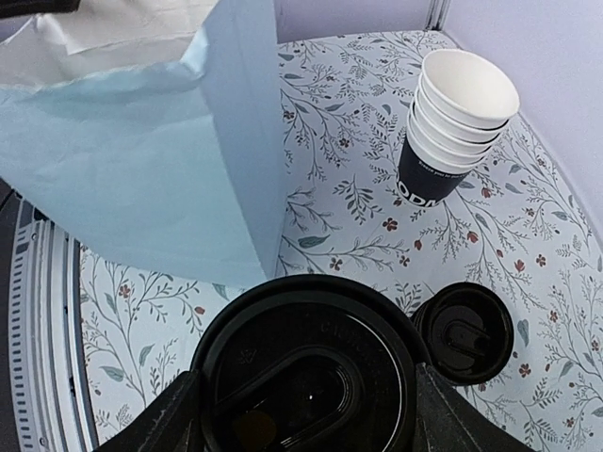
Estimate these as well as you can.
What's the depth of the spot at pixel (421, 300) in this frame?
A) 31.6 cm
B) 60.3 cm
A
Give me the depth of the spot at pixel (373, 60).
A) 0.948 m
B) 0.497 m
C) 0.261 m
B
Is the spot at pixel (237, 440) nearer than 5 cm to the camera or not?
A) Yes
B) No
B
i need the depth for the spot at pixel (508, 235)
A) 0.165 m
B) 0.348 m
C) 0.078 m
B
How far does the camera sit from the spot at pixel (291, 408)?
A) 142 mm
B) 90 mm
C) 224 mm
B
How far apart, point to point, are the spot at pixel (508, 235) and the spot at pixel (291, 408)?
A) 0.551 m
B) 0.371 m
B
